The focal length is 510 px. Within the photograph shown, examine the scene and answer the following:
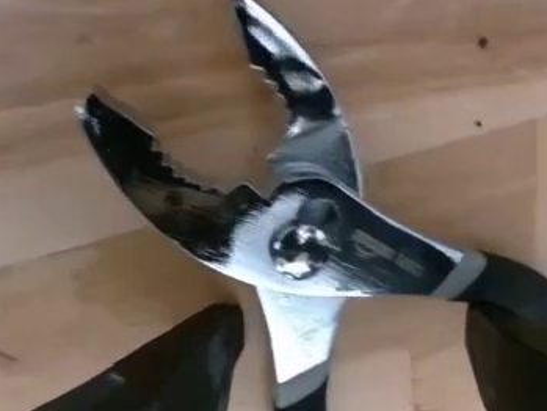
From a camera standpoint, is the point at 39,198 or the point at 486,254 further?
the point at 486,254

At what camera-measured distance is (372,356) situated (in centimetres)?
10.1

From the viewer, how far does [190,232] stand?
0.083 meters

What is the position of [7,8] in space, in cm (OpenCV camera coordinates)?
(-3.4, -2.5, 6.9)

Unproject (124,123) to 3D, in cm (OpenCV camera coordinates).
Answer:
(-2.2, -1.2, 7.8)

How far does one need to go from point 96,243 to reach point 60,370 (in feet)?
0.080

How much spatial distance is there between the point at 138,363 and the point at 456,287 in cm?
6.0

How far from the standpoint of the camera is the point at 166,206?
0.267 feet

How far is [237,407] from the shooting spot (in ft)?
0.319

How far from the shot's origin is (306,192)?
0.279 feet

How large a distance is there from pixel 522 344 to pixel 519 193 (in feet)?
0.097

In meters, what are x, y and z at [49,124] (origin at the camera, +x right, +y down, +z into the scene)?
(-0.032, -0.011, 0.075)

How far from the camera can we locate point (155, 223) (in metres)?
0.081

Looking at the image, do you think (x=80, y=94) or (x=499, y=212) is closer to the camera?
(x=80, y=94)

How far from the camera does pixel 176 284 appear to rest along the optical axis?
88mm

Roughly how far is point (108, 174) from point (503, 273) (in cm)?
7.7

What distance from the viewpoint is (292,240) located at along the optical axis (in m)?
0.086

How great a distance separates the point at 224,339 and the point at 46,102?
46 millimetres

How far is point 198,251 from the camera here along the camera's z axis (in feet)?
0.274

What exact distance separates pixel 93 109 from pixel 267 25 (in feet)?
0.092
